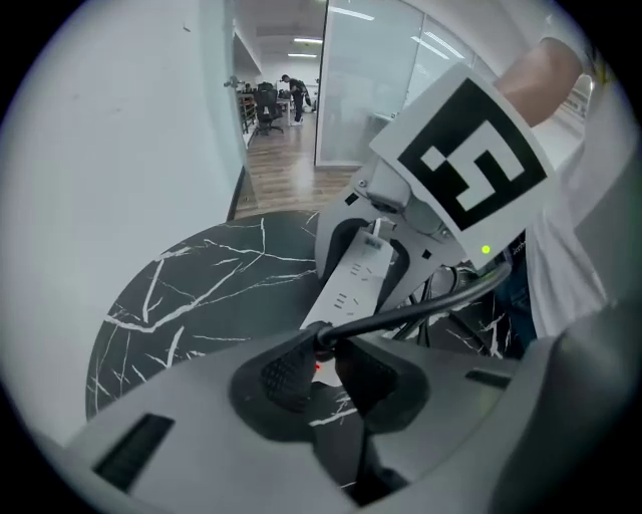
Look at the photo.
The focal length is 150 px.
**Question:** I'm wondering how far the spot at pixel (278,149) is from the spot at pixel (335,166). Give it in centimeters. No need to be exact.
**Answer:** 119 centimeters

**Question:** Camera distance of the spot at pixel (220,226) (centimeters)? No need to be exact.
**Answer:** 23 centimeters

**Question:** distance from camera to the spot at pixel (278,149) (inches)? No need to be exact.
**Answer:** 90 inches

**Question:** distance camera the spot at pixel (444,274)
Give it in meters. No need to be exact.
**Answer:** 0.21 meters

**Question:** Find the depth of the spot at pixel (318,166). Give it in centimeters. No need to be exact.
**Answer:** 192 centimeters

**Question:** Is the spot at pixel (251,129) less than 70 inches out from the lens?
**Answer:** No

